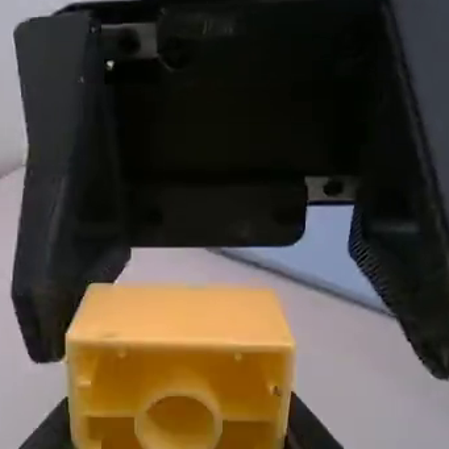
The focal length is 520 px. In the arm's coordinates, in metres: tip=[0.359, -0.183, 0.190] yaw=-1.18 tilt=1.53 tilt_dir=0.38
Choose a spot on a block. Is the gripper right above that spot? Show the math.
Block: at (178, 406)
Where the gripper would land: (178, 419)
Error right in the picture ~ -0.002 m
Error up in the picture ~ -0.012 m, after correcting for the viewing angle (in raw pixels, the point is above the landing spot)
Picture right, in the arm's axes = (cos(yaw), sin(yaw)) = (cos(-1.18), sin(-1.18)) = (0.381, -0.925)
Picture up, in the arm's axes = (-sin(yaw), cos(yaw)) = (0.925, 0.381)
Move = error right * picture right + error up * picture up = -0.002 * (0.381, -0.925) + (-0.012) * (0.925, 0.381) = (-0.012, -0.003) m
Target = tip + move = (0.359, -0.183) + (-0.012, -0.003) = (0.347, -0.186) m
Distance to move = sqrt((-0.012)**2 + (-0.003)**2) = 0.012 m
Lined up (within 0.02 m)? 0.012 < 0.02, so yes
